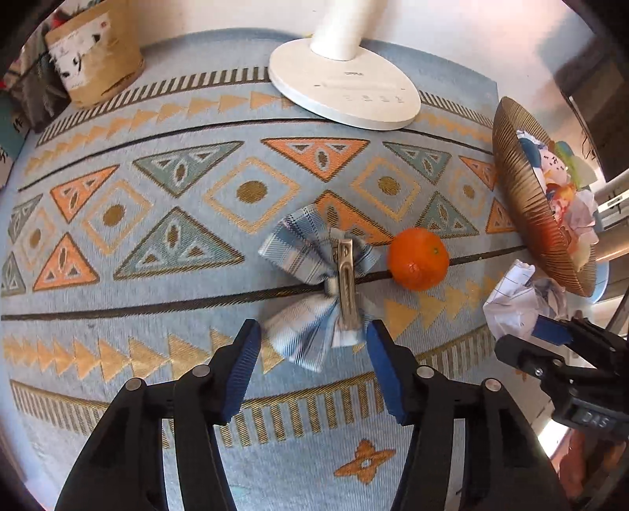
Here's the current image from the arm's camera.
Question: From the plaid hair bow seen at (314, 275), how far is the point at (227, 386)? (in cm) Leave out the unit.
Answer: 7.5

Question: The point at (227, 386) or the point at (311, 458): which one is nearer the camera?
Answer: point at (227, 386)

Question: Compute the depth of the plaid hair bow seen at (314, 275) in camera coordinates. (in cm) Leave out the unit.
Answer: 13.0

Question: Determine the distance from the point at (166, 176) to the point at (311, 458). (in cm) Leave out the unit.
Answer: 20.5

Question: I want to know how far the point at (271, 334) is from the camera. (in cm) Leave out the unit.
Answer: 12.4

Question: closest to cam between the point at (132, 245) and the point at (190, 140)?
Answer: point at (132, 245)

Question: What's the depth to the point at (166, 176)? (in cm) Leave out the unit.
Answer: 13.5

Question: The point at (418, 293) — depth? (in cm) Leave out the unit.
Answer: 15.3

